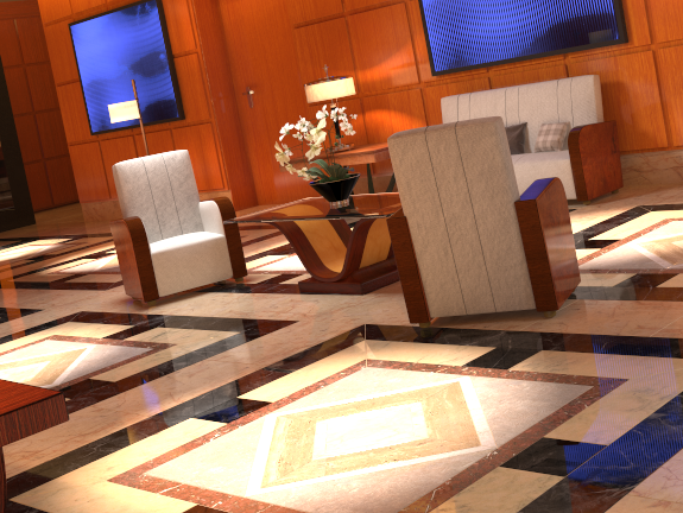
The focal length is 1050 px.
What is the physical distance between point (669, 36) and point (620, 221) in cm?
175

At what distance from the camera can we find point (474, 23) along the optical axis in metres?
8.85

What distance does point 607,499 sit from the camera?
2899 millimetres

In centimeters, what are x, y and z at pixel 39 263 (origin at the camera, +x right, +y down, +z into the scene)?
(-301, 5, 1075)

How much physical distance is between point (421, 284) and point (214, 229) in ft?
9.01

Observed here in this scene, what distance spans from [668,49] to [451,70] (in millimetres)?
2075

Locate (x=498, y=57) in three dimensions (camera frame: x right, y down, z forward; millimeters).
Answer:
(1330, -1684, 8772)

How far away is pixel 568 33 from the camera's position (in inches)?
324

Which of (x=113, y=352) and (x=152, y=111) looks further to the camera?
(x=152, y=111)

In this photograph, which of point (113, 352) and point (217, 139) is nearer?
point (113, 352)

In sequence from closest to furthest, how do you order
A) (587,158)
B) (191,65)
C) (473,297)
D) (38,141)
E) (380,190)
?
(473,297), (587,158), (380,190), (191,65), (38,141)

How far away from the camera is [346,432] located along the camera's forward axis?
3867 mm

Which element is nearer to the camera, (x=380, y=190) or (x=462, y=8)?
(x=462, y=8)

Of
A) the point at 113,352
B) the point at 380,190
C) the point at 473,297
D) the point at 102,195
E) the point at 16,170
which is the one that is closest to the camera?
the point at 473,297

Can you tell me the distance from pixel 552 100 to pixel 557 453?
5.36 meters

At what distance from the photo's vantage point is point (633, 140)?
8.13m

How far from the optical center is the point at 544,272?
4736mm

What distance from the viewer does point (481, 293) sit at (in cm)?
491

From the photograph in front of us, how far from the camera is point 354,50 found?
10.0m

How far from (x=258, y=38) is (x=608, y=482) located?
9192 millimetres

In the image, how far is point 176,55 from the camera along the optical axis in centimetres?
1206

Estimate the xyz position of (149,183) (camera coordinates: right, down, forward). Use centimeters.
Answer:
(-135, -52, 747)

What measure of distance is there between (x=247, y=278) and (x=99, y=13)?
264 inches
